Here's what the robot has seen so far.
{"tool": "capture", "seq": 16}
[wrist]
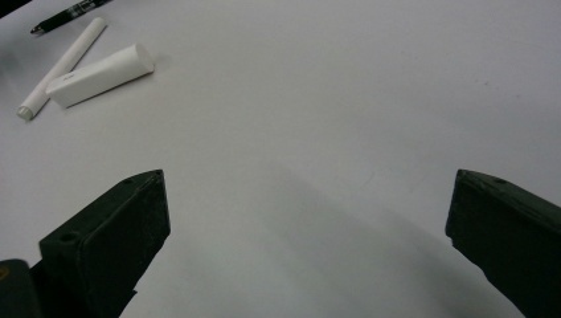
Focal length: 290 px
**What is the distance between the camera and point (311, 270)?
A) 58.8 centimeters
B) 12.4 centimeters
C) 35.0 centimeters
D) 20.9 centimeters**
B

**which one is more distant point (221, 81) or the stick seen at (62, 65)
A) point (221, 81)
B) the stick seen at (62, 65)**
B

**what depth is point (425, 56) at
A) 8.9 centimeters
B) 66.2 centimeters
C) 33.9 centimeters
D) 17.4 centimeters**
D

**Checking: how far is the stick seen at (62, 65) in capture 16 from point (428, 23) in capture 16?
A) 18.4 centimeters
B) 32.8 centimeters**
B

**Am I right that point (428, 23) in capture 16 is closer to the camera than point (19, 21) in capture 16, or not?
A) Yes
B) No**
A

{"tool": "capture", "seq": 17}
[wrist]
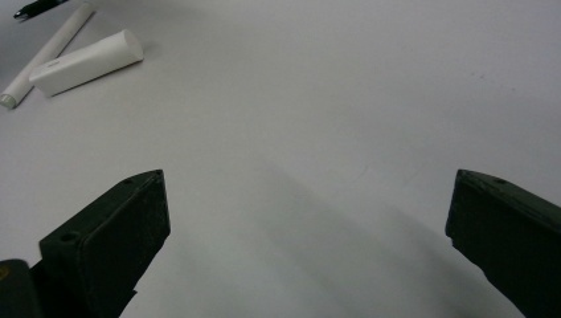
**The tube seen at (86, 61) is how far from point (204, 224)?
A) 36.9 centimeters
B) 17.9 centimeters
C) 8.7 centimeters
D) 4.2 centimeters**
B

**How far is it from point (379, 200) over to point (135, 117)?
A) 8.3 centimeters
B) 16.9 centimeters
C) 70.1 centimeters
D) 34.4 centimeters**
B

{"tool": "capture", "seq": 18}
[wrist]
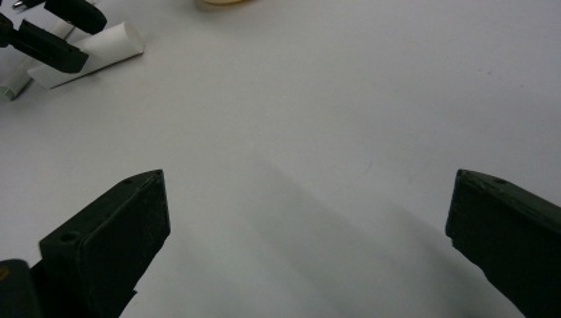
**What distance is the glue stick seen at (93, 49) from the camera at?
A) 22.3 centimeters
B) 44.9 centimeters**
A

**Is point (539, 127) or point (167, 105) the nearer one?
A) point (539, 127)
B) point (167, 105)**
A

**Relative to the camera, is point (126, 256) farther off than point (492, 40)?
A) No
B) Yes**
A

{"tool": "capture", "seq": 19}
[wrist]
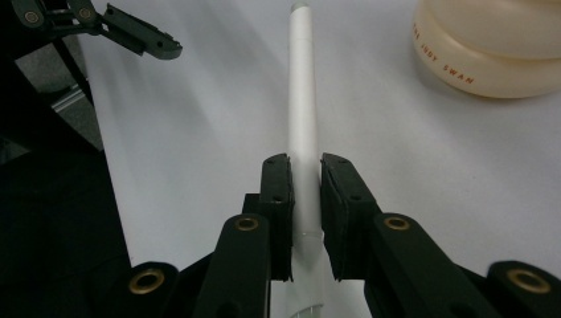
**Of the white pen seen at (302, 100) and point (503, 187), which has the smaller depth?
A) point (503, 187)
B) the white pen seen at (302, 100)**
B

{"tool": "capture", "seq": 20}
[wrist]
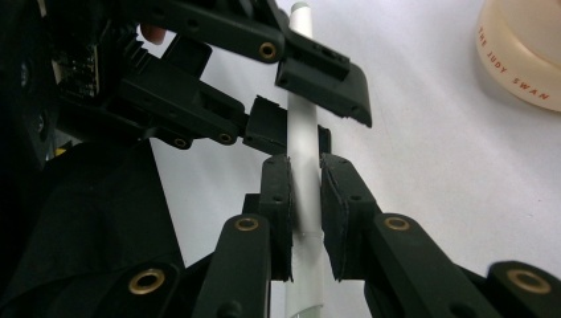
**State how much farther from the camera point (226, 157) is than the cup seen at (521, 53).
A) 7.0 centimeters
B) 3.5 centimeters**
A

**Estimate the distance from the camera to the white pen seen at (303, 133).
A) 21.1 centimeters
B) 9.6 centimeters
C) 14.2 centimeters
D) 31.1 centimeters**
B

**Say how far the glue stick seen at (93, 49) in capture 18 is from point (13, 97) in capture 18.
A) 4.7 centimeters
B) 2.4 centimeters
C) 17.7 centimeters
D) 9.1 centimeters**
D

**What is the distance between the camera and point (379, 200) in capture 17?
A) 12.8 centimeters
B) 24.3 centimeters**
A

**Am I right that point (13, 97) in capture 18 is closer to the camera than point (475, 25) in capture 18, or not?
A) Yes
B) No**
B

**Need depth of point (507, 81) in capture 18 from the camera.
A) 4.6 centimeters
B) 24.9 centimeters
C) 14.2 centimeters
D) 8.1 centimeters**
C

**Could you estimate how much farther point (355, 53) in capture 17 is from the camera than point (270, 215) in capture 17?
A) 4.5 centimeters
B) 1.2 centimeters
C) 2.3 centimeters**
A

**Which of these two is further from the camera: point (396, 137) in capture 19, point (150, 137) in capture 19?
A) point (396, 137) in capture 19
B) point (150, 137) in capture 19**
B

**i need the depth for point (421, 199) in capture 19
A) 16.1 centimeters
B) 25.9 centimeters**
A

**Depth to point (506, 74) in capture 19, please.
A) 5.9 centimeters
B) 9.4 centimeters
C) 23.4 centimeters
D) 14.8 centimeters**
D

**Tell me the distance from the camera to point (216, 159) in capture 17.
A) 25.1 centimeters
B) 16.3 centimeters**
B

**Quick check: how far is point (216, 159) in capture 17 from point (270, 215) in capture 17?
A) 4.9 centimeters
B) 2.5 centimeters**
A

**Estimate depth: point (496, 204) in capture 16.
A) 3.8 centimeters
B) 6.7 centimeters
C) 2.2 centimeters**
B

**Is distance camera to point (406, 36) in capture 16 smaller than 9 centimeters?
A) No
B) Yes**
A

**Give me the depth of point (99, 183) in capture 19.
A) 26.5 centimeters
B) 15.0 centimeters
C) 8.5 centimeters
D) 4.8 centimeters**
A

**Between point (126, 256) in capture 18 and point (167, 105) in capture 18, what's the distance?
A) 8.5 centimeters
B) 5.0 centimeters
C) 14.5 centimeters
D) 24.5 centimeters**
C

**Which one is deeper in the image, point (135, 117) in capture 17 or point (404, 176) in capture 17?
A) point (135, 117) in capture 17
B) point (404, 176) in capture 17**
A

